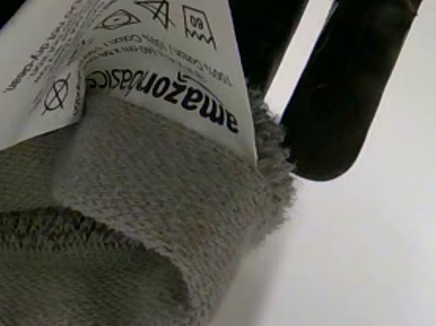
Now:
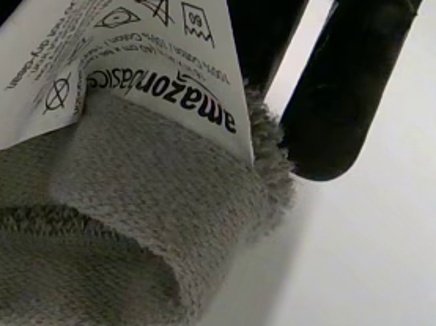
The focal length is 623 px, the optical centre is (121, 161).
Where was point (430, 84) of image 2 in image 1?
[389, 126]
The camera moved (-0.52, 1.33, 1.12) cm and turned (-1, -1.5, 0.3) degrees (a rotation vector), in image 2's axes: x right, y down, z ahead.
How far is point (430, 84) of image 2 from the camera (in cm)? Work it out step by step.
Match in image 1: (389, 126)
Lens distortion: small
Without the rotation = (389, 126) rotated by (1, 1.5, -0.3) degrees = (409, 113)
Parallax in y = 113 − 84 = 29 px
Pixels from centre = 113 − 161 = -48 px
Depth = (focal length × move down − pixels from centre × move ahead) / parallax = (623 × 1.33 − (-48) × 1.12) / 29 = (828.59 − (-53.76)) / 29 = 882.35 / 29 = 30.4 cm
